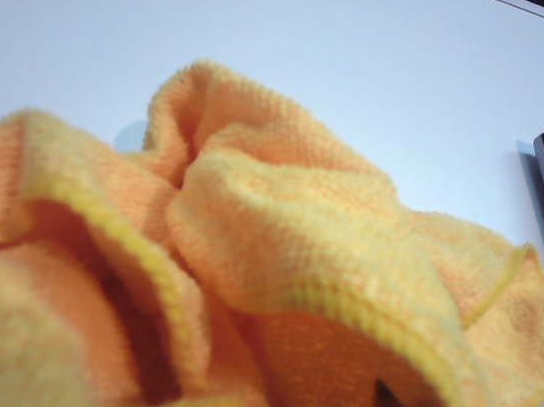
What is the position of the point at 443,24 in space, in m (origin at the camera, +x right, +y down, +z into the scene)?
(0.120, -0.125, 0.321)

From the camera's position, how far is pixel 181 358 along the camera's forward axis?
0.364 ft

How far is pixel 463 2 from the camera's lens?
0.35 m

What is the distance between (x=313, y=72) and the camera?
24.1 cm

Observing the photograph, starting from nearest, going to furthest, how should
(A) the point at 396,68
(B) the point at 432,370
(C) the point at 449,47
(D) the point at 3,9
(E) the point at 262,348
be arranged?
(B) the point at 432,370 → (E) the point at 262,348 → (D) the point at 3,9 → (A) the point at 396,68 → (C) the point at 449,47

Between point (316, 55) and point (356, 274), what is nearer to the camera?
point (356, 274)

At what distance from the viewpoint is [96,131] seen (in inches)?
6.91

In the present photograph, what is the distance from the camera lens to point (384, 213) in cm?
12.0

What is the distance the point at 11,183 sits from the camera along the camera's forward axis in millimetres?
116

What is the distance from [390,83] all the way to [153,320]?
0.659 feet

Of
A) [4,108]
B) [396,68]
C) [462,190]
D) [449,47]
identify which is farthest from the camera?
[449,47]

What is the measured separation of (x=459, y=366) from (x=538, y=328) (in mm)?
117

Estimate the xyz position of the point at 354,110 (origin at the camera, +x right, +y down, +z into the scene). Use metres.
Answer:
(0.043, -0.048, 0.236)

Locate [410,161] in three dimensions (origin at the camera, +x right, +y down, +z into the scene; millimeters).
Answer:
(70, -22, 231)

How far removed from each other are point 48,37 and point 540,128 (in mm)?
285

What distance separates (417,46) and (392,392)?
25.2 cm

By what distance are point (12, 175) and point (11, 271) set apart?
0.99 inches

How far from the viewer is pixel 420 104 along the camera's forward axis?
0.855ft

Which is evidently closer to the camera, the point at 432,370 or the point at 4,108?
the point at 432,370

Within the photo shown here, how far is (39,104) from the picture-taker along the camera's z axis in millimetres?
173

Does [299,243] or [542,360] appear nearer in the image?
[299,243]

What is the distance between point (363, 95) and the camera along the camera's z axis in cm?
24.6

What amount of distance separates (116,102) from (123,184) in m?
0.07
